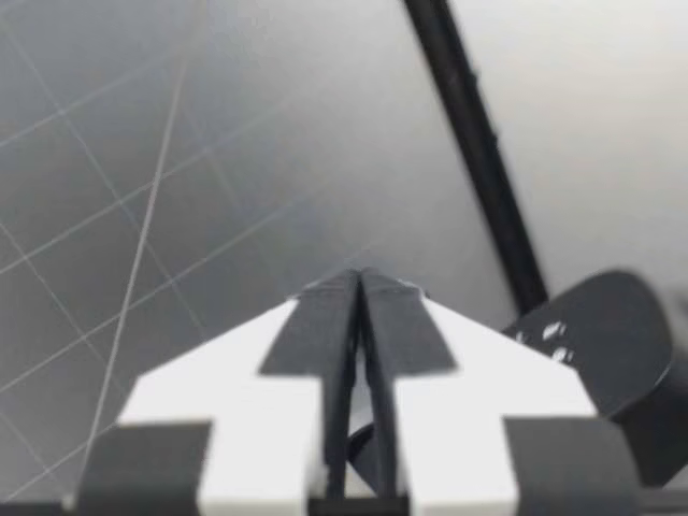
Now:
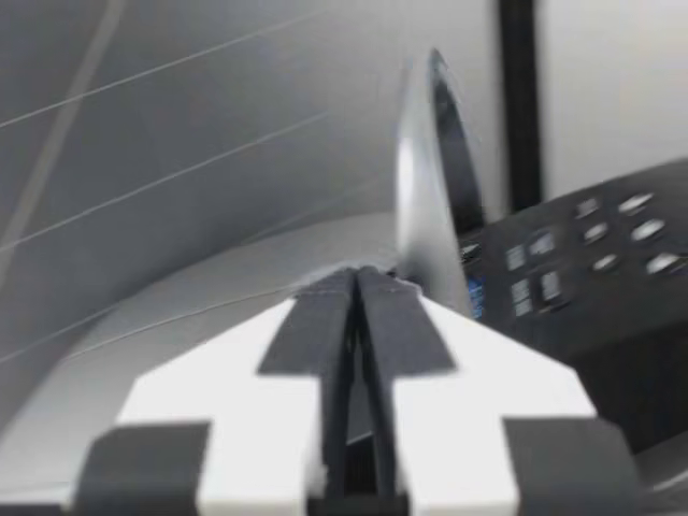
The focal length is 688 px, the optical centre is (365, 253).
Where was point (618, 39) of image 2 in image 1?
[582, 164]
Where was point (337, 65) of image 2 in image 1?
[343, 237]
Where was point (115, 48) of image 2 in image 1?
[163, 270]
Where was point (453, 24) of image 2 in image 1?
[436, 181]
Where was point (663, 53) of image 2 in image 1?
[624, 168]
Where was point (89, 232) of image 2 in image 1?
hidden
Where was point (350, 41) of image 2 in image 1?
[351, 216]
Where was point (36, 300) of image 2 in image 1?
hidden
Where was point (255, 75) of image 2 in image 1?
[277, 263]
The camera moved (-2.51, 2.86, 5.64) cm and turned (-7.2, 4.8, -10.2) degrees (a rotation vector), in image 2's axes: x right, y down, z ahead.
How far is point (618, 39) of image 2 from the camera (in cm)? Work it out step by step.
Same point in image 1: (582, 164)
Lens distortion: small
Without the rotation = (582, 164) rotated by (7.2, -4.8, 10.2) degrees = (544, 113)
Parallax in x = 544 − 618 = -74 px
Pixels from centre = 544 − 365 = 179 px
Depth = (focal length × move right − pixels from centre × move ahead) ÷ parallax = (688 × (-2.51) − 179 × 5.64) ÷ (-74) = (-1726.88 − 1009.56) ÷ (-74) = -2736.44 ÷ (-74) = 37.0 cm
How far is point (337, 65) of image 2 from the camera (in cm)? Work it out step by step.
Same point in image 1: (343, 237)
Lens distortion: small
Without the rotation = (343, 237) rotated by (7.2, -4.8, 10.2) degrees = (296, 141)
Parallax in y = 141 − 65 = 76 px
Pixels from centre = 141 − 253 = -112 px
Depth = (focal length × move down − pixels from centre × move ahead) ÷ parallax = (688 × 2.86 − (-112) × 5.64) ÷ 76 = (1967.68 − (-631.68)) ÷ 76 = 2599.36 ÷ 76 = 34.2 cm
